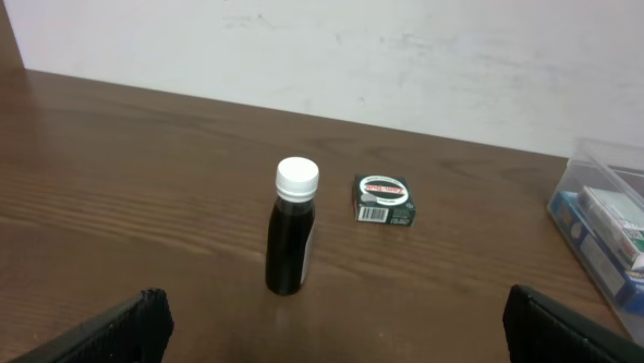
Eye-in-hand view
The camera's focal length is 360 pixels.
So how far away from us is the surface at (x=532, y=181) in this picture? Tell me briefly.
=> Estimated at 52.3 cm.
What's the 3D distance the surface at (x=532, y=181) to the surface at (x=283, y=96)? Tell me briefly.
=> Roughly 41.7 cm.
How far does the surface at (x=216, y=35) lie from the point of view of this shot? Tell me briefly.
=> Somewhere near 56.8 cm.
whats closer to the camera the surface at (x=283, y=96) or the surface at (x=11, y=257)
Tell me briefly.
=> Looks like the surface at (x=11, y=257).
What's the depth of the surface at (x=271, y=111) in this frame? Tell me briefly.
=> Maybe 61.0 cm.
